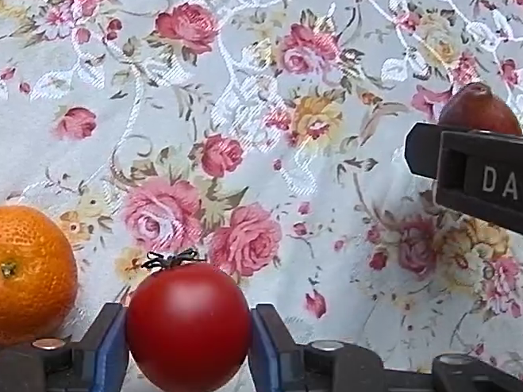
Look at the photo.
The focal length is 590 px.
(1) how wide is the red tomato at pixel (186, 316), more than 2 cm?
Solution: Yes.
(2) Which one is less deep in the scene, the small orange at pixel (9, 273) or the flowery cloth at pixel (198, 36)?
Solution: The small orange.
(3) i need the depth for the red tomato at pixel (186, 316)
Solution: 13.5 cm.
